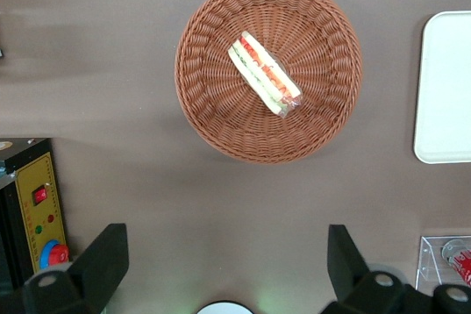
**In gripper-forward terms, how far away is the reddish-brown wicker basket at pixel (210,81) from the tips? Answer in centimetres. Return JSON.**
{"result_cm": 43.0}

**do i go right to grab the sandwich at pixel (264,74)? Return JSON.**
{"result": true}

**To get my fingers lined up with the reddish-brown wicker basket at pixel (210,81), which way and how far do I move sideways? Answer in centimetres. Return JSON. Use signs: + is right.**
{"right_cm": -6.2}

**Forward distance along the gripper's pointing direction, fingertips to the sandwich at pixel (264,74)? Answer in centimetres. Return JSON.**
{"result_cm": 34.4}

